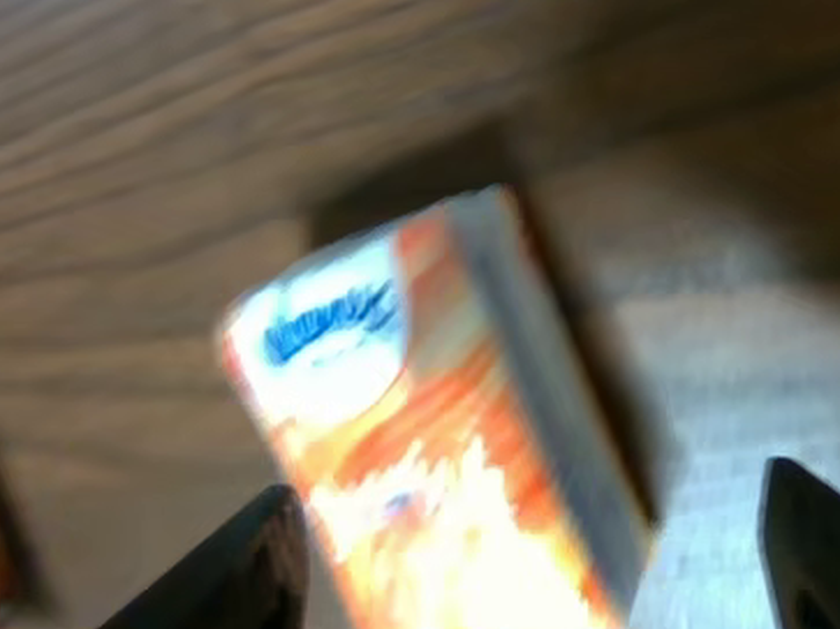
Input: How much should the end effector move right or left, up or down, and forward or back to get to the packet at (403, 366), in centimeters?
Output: left 1.6 centimeters, then up 1.1 centimeters, then forward 2.3 centimeters
